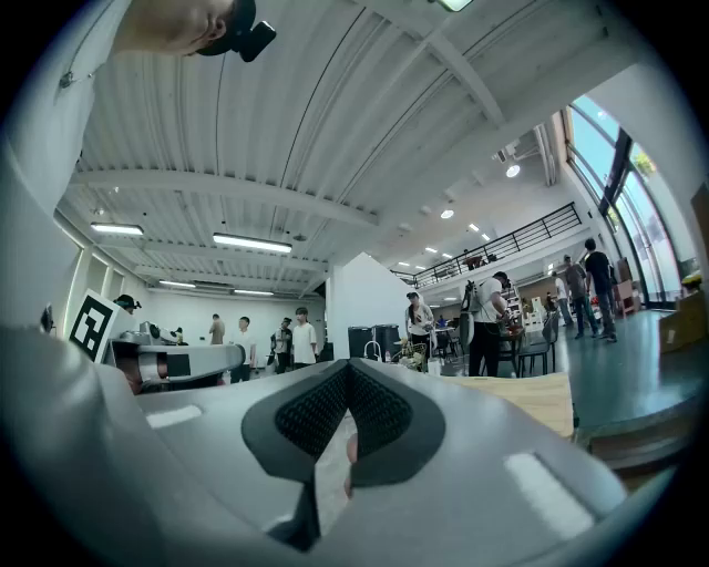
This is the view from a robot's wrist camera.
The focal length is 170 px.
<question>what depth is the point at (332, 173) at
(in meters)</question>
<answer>1.58</answer>
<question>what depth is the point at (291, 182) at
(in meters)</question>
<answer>1.68</answer>
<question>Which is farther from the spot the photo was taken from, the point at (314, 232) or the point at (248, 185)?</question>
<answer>point at (314, 232)</answer>
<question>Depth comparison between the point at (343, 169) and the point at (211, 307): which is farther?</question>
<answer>point at (211, 307)</answer>
